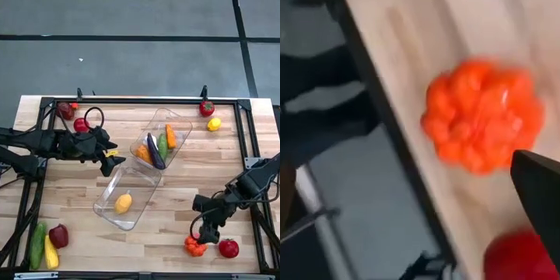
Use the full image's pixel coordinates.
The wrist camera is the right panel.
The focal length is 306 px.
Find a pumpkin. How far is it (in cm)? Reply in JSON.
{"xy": [484, 115], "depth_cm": 18.9}
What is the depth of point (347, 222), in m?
1.834
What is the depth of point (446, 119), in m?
0.203
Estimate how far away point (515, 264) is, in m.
0.203
